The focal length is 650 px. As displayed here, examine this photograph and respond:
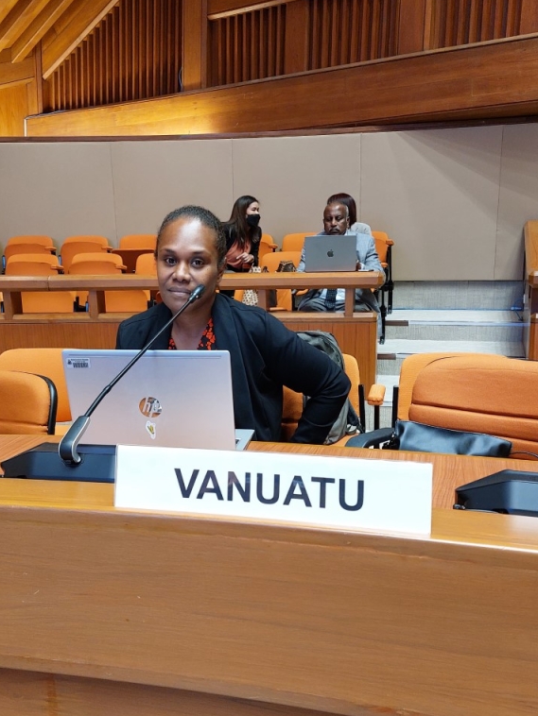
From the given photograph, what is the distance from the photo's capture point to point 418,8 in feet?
17.9

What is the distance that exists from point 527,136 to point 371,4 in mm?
1782

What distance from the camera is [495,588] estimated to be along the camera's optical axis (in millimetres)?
526

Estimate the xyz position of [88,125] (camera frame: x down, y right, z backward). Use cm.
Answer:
(-283, -220, -798)

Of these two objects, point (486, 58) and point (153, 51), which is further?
point (153, 51)

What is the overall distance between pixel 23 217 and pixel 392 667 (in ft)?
21.7

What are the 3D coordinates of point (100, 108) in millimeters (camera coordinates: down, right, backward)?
(-2959, -1997, -7791)

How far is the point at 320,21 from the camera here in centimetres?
614

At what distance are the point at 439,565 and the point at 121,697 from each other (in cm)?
36

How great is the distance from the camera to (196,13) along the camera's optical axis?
22.2ft

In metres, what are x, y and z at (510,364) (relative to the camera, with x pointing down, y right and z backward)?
(0.02, 0.66, -1.79)

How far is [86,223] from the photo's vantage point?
21.2ft

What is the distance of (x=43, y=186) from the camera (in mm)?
6368

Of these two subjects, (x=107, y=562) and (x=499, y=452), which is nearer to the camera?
(x=107, y=562)

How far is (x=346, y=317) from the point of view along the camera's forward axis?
323 cm

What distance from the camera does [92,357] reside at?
1030 mm

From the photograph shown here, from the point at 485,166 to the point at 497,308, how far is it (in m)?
1.25

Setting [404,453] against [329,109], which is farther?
[329,109]

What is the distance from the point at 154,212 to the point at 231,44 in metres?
1.89

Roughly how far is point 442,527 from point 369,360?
279 centimetres

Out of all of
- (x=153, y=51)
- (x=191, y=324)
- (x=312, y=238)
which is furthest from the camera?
(x=153, y=51)

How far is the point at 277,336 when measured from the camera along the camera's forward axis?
1.65m

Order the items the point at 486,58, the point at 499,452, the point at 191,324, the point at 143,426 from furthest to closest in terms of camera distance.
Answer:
the point at 486,58
the point at 191,324
the point at 499,452
the point at 143,426
